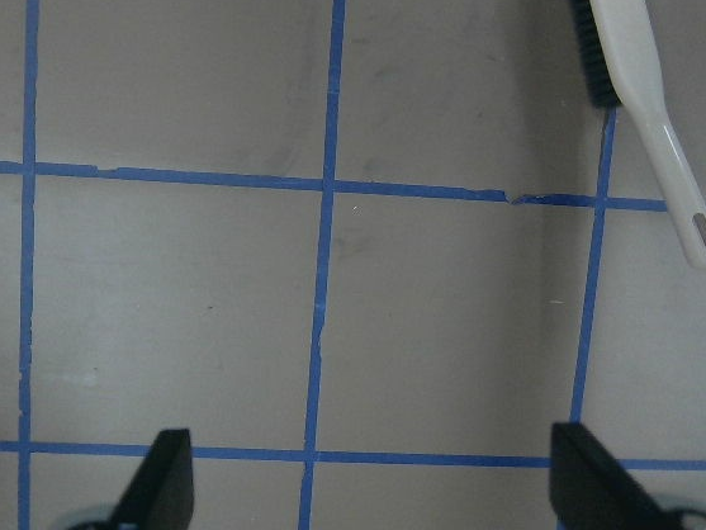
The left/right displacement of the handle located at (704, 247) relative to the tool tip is 10.3 inches right.
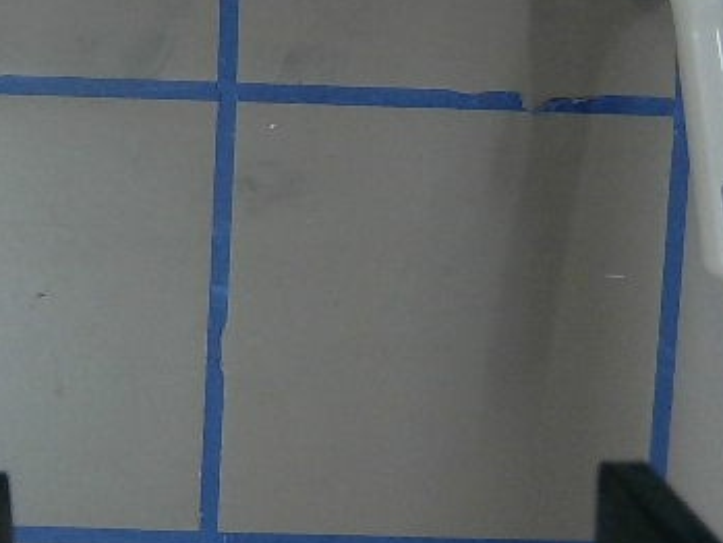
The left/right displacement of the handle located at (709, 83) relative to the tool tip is 8.3 inches right.
